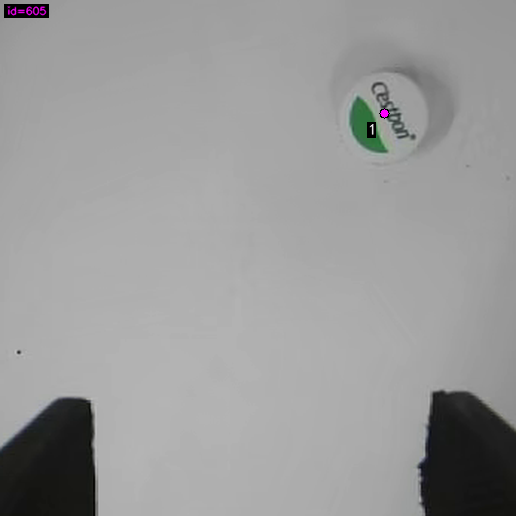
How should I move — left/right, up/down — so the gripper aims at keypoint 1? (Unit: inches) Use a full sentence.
Getting the TCP in line with keypoint 1 takes 1.7 in to the right and 1.1 in up.
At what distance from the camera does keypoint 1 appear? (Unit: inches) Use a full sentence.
Seen from the camera, keypoint 1 lies at a depth of 9.6 in.
